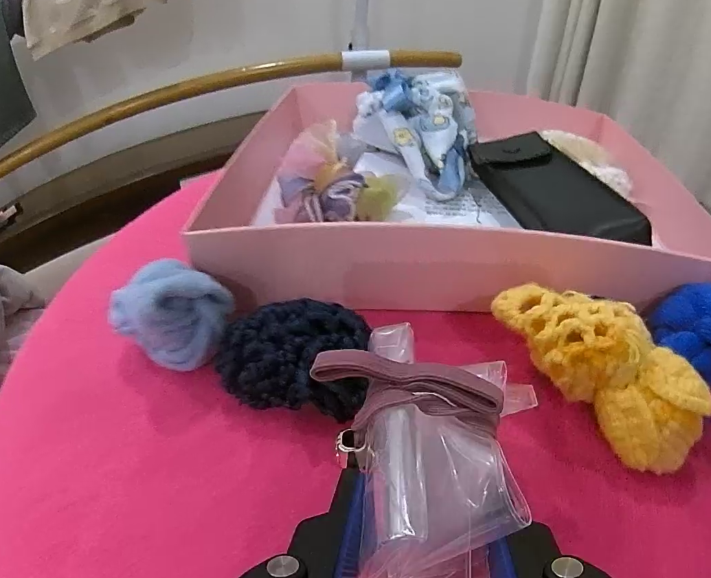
Do you have the black case in sight? Return a boolean.
true

I'm trying to figure out if the spot at (181, 316) or the wooden rail rack at (104, 118) is closer to the camera. Which?
the spot at (181, 316)

Along the viewing direction, how far away is the pink round table at (145, 516)? Roughly is fine. Say it as you would aloud.
thirteen centimetres

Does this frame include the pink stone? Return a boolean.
false

Locate a pink box with one point.
(420, 258)

